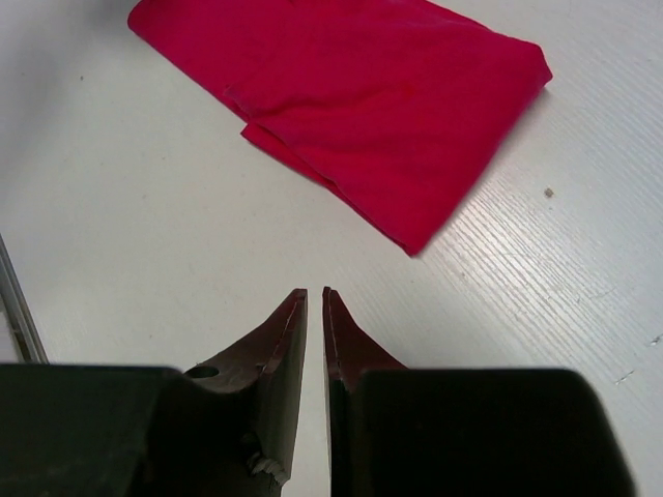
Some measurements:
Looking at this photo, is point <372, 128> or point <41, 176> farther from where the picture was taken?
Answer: point <41, 176>
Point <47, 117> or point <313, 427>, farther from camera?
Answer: point <47, 117>
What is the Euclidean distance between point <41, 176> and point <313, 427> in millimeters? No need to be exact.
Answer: 446
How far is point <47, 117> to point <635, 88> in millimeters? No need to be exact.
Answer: 613
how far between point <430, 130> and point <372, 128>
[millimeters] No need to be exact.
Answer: 43
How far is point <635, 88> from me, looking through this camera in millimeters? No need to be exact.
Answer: 272
